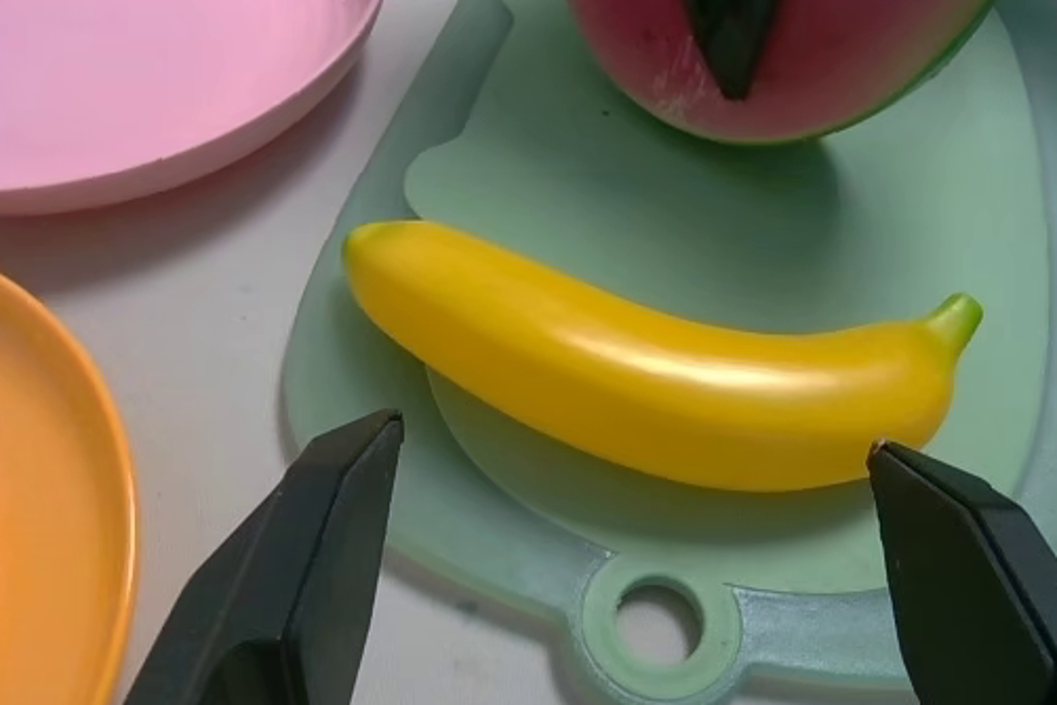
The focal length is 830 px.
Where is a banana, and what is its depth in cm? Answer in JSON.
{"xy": [674, 365], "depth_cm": 18.7}
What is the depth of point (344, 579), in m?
0.098
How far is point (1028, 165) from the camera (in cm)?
27.6
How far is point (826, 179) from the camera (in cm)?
26.5
